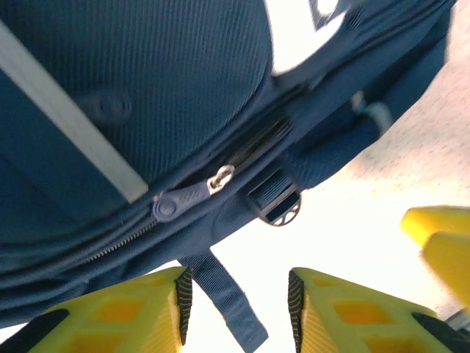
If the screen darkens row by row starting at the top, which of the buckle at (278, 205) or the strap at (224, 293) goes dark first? the buckle
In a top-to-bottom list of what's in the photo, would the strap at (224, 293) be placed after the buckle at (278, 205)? yes
